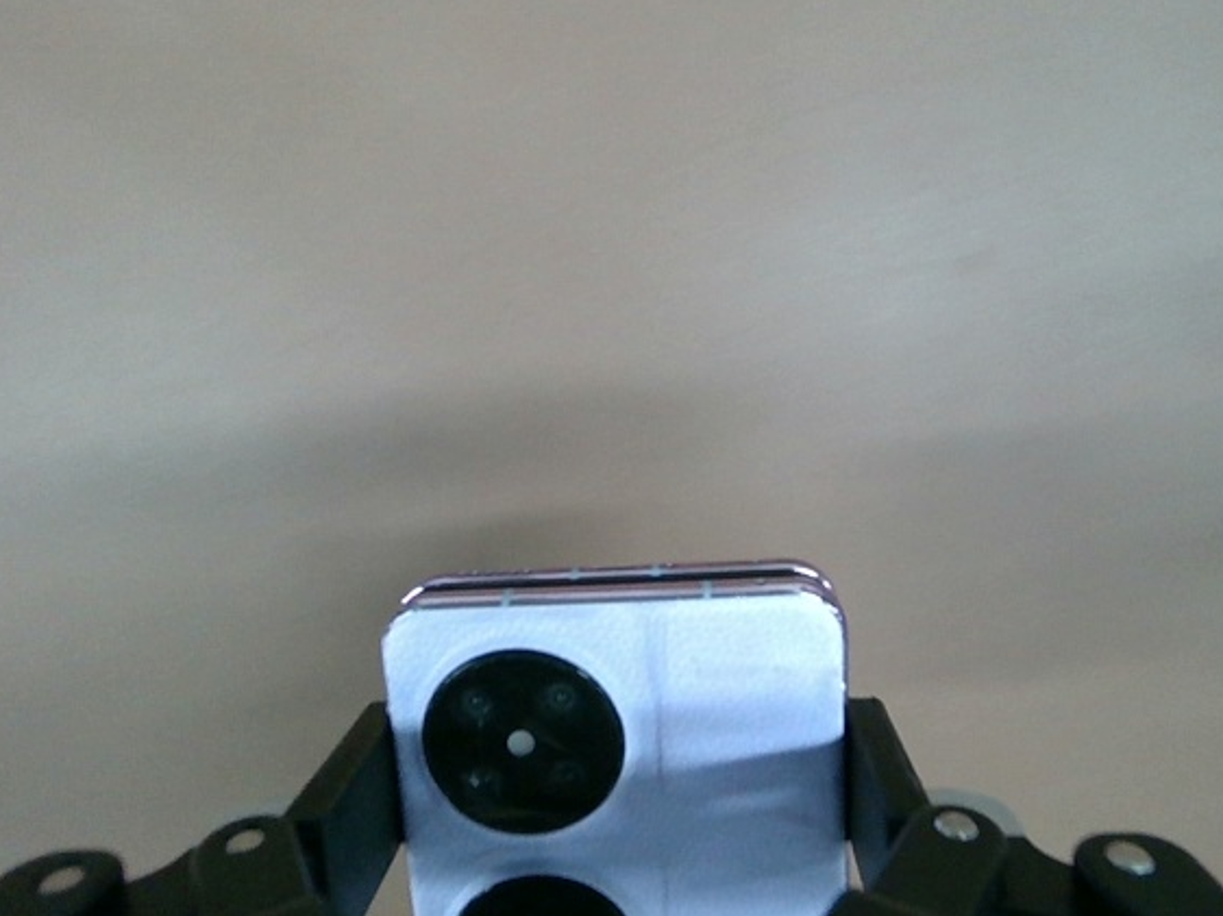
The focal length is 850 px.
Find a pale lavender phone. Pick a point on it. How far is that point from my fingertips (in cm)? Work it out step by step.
Where the fingertips would meet: at (626, 723), depth ≈ 16.4 cm
Pale lavender phone: at (610, 740), depth ≈ 12.8 cm
Forward = object depth - fingertip depth = 12.8 - 16.4 = -3.6 cm
Right of the fingertips ≈ 0.0 cm
Down from the fingertips ≈ -1.0 cm
Straight-line distance = √(forward² + right² + down²) = √((-3.6)² + 0.0² + (-1.0)²) = 3.7 cm
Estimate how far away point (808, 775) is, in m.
0.131
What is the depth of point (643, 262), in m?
0.299
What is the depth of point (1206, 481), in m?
0.303
